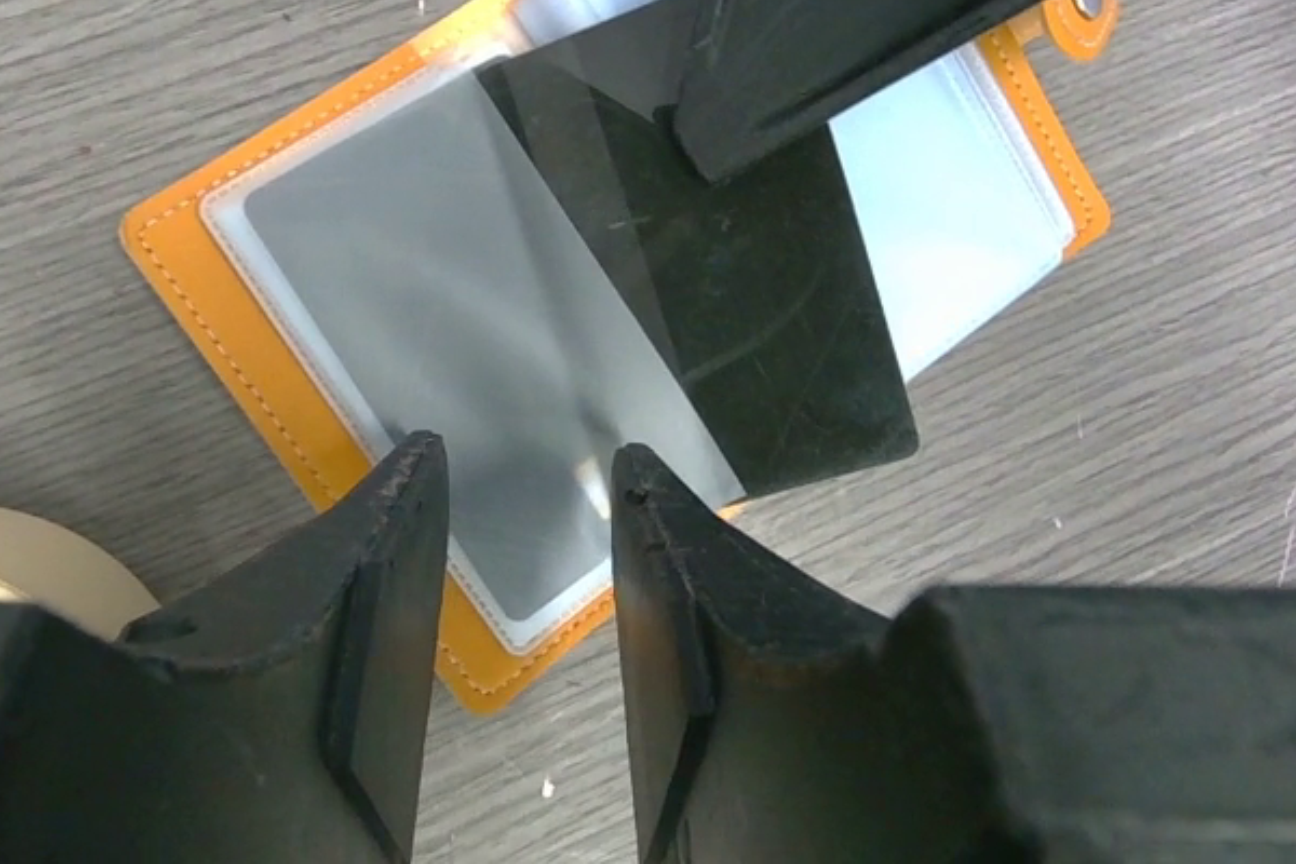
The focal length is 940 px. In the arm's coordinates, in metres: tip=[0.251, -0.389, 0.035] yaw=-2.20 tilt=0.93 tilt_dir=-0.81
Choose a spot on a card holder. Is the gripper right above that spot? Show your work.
Card holder: pixel (962, 130)
Going straight down, the gripper lands at: (506, 456)
Offset right in the image: about 0.082 m
Offset up in the image: about 0.059 m
Image right, in the arm's axes = (cos(yaw), sin(yaw)) = (cos(-2.20), sin(-2.20)) = (-0.589, -0.808)
Image up, in the arm's axes = (-sin(yaw), cos(yaw)) = (0.808, -0.589)
Move = offset right * image right + offset up * image up = 0.082 * (-0.589, -0.808) + 0.059 * (0.808, -0.589) = (-0.001, -0.101) m
Target = tip + move = (0.251, -0.389) + (-0.001, -0.101) = (0.250, -0.490) m
Distance to move = sqrt((-0.001)^2 + (-0.101)^2) = 0.101 m
Lined up (within 0.02 m)? 0.101 >= 0.02, so no
